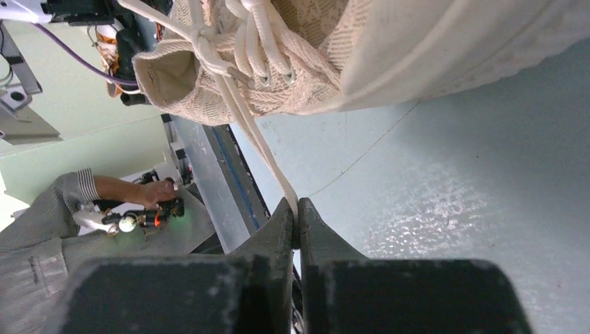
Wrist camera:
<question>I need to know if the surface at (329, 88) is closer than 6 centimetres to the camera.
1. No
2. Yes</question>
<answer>1</answer>
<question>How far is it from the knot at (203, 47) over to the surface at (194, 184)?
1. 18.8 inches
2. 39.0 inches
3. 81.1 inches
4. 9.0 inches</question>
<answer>2</answer>
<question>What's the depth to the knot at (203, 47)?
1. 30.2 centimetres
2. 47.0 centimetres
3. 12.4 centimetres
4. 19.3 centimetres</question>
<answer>3</answer>
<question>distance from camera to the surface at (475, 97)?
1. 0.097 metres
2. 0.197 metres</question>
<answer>1</answer>
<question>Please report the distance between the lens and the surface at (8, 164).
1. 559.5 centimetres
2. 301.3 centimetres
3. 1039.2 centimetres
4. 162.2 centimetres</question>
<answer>4</answer>
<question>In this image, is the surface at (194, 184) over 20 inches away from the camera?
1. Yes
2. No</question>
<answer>1</answer>
